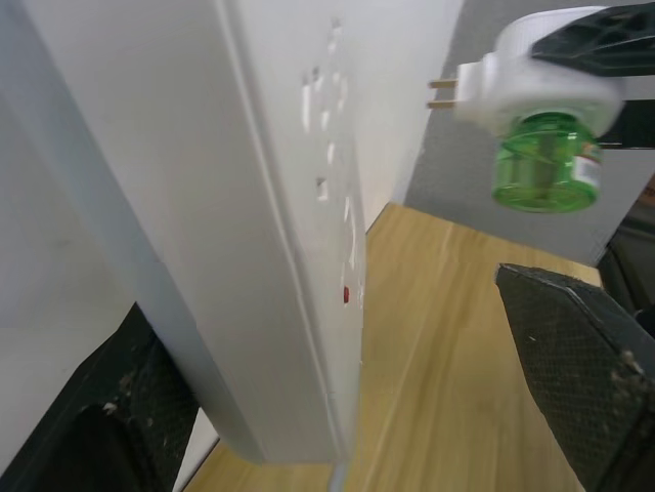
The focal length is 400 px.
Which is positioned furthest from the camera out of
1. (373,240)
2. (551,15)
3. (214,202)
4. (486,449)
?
(373,240)

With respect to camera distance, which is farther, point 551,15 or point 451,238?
point 451,238

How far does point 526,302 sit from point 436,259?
0.428m

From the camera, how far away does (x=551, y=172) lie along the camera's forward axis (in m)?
0.158

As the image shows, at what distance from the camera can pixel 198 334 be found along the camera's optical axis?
0.062 m

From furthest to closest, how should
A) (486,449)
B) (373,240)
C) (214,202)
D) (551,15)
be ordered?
(373,240) > (486,449) > (551,15) > (214,202)

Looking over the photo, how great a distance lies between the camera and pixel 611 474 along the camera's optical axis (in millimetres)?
62

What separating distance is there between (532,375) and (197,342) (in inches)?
2.68

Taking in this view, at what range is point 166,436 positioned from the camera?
0.065 m

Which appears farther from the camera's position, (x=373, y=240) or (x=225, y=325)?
(x=373, y=240)

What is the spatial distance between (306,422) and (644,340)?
5.7 centimetres

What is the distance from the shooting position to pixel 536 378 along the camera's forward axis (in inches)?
3.25

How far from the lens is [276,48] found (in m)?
0.063

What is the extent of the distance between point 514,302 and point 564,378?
0.074ft

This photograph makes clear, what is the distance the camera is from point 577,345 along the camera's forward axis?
6.8 centimetres

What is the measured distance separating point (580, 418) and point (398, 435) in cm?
26.8

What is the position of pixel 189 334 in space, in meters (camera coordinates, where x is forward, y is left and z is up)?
(0.062, 0.021, -0.014)

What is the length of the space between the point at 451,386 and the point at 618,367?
0.317m

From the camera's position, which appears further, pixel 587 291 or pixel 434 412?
pixel 434 412

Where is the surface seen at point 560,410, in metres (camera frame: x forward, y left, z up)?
(0.074, -0.044, -0.031)

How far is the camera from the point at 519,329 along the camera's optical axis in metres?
0.090

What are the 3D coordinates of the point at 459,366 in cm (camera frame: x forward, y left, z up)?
(37.0, -12.3, -11.1)

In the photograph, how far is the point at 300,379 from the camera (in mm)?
67
